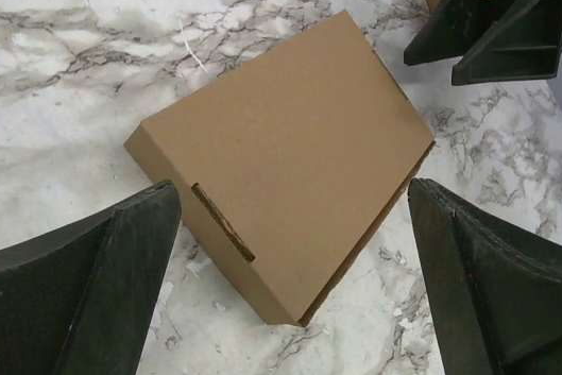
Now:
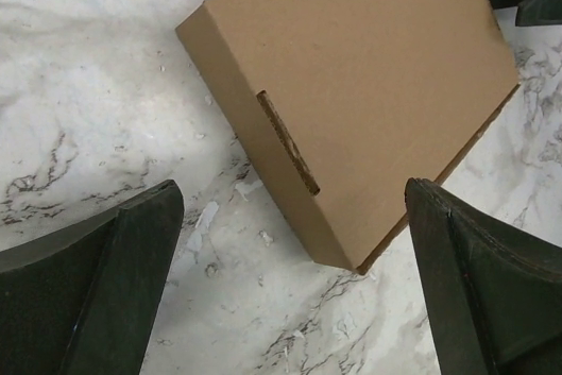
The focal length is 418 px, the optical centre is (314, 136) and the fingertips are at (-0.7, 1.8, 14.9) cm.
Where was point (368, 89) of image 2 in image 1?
[289, 168]
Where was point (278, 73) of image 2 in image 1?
[208, 167]
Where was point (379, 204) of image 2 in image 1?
[312, 262]
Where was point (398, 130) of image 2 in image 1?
[321, 198]
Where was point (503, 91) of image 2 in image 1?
[418, 151]
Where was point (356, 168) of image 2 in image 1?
[286, 234]
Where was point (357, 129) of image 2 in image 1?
[283, 201]
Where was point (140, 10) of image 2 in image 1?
[94, 134]
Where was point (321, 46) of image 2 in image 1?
[243, 140]
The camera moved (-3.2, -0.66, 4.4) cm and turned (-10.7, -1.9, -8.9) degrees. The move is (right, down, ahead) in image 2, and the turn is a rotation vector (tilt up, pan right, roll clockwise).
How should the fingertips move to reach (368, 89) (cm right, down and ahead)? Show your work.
Same point in image 1: (289, 168)
Lens distortion: small
Corrected for the turn = (289, 168) rotated by (10.7, 1.9, 8.9) degrees = (304, 87)
Shift in x = 304 - 368 = -64 px
Pixels from centre = 304 - 314 = -10 px
Depth = (focal length × move right - pixels from centre × move ahead) / shift = (418 × (-3.2) - (-10) × 4.4) / (-64) = (-1337.6 - (-44)) / (-64) = -1293.6 / (-64) = 20.2 cm
Right of the camera = (x - centre x) × depth / focal length = (368 - 314) × 20.2 / 418 = 2.6 cm
Down from the camera = (y - centre y) × depth / focal length = (89 - 136) × 20.2 / 418 = -2.3 cm
Offset = (right, down, depth) - fingertips = (2.6, -2.3, 20.2) - (-0.7, 1.8, 14.9) = (3.3, -4.1, 5.3) cm
Would the fingertips close on that exact spot? no
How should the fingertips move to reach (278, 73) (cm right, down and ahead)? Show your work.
Same point in image 1: (208, 167)
Lens distortion: small
Corrected for the turn = (208, 167) rotated by (10.7, 1.9, 8.9) degrees = (224, 73)
Shift in x = 224 - 278 = -54 px
Pixels from centre = 224 - 314 = -90 px
Depth = (focal length × move right - pixels from centre × move ahead) / shift = (418 × (-3.2) - (-90) × 4.4) / (-54) = (-1337.6 - (-396)) / (-54) = -941.6 / (-54) = 17.4 cm
Right of the camera = (x - centre x) × depth / focal length = (278 - 314) × 17.4 / 418 = -1.5 cm
Down from the camera = (y - centre y) × depth / focal length = (73 - 136) × 17.4 / 418 = -2.6 cm
Offset = (right, down, depth) - fingertips = (-1.5, -2.6, 17.4) - (-0.7, 1.8, 14.9) = (-0.8, -4.4, 2.5) cm
Would the fingertips close on that exact spot? no
